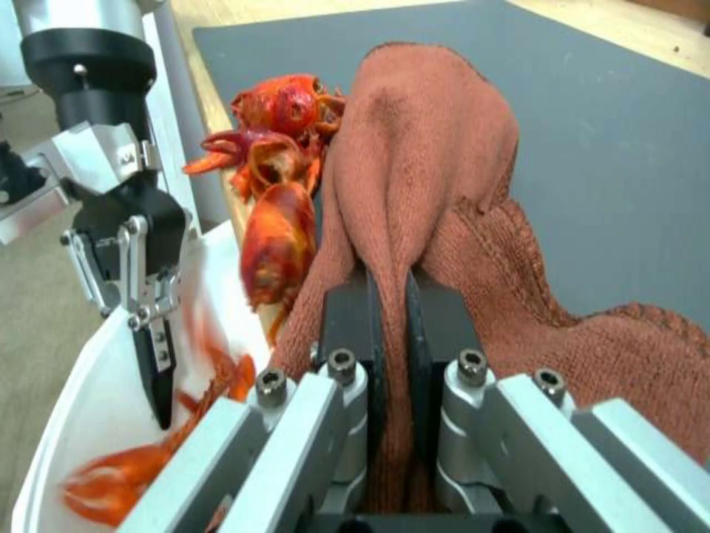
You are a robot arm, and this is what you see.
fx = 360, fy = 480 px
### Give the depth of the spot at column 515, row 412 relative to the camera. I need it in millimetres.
69 mm.

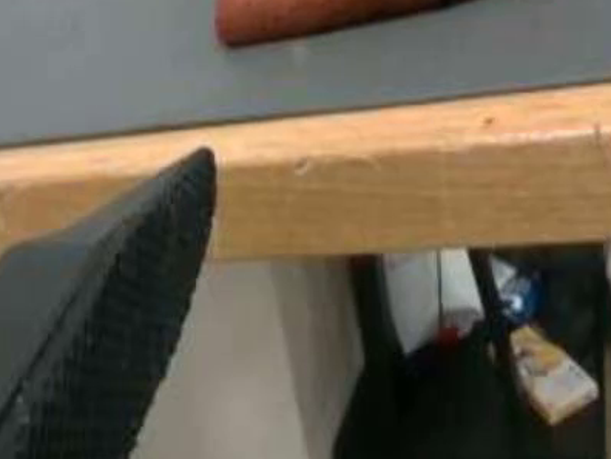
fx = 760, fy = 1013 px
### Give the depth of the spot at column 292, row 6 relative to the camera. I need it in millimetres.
284 mm.

